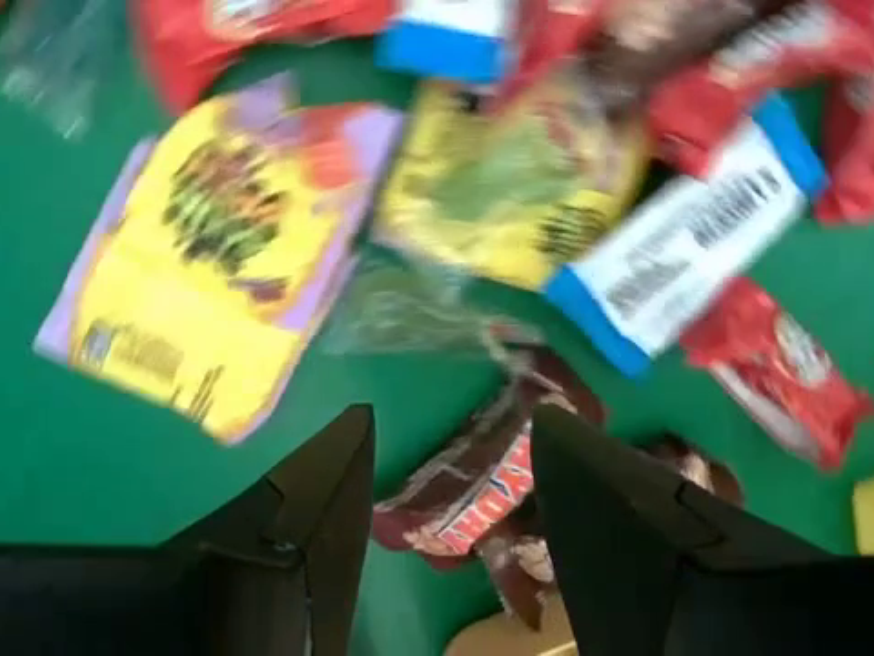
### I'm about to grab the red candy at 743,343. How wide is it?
3.2 centimetres.

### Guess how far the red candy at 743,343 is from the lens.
19.0 centimetres.

